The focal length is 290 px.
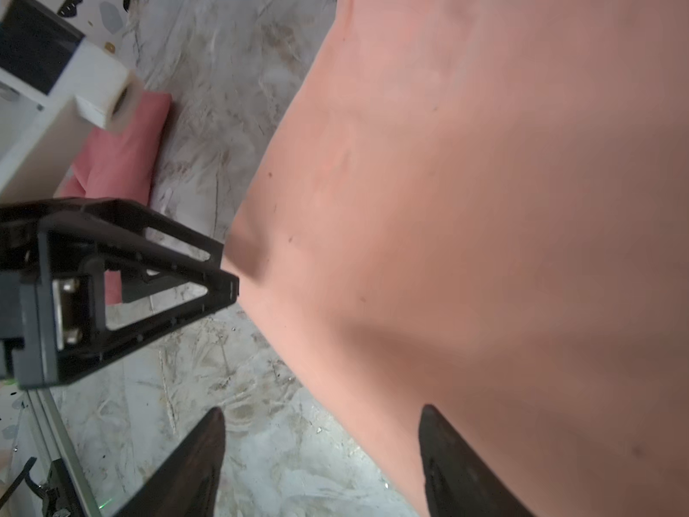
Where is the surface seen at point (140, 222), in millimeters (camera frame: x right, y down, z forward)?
(-138, -23, 185)

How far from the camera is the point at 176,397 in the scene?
267 millimetres

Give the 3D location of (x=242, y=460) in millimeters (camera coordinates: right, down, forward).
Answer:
(-79, 146, 219)

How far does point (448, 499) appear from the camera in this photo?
8.1 cm

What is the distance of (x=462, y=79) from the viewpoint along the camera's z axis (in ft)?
0.446

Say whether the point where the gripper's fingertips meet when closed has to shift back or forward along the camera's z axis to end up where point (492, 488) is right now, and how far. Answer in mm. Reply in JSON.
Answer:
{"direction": "back", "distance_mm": 29}

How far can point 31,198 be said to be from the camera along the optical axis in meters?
0.128

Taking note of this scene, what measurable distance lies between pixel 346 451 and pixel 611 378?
5.31 inches

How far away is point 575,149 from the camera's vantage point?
0.118 meters

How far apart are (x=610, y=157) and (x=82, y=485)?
577 mm

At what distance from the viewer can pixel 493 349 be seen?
0.411 ft

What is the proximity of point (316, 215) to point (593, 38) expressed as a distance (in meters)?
0.130

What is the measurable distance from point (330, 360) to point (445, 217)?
0.085 m

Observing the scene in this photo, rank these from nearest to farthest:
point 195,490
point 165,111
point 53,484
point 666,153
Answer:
point 195,490
point 666,153
point 165,111
point 53,484

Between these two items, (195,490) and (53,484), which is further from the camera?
(53,484)

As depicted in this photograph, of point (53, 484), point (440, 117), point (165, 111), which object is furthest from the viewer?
point (53, 484)

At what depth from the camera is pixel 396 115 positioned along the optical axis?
14.6 cm

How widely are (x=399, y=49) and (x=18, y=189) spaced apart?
18.8 centimetres

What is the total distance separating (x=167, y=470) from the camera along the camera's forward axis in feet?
0.215

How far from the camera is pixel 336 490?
17.9 centimetres

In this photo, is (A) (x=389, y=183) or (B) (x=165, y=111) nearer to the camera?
(A) (x=389, y=183)

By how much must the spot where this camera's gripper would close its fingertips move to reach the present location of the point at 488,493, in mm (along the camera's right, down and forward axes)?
(39, -3, -30)

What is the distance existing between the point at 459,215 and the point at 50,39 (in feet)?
0.629

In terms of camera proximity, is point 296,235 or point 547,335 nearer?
point 547,335

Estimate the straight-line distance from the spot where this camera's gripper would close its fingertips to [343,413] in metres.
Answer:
0.055

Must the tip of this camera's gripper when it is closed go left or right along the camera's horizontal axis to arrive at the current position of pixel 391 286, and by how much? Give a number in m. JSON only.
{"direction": "right", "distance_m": 0.031}

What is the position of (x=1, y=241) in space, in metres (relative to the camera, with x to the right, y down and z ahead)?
(-0.131, -0.006, 0.101)
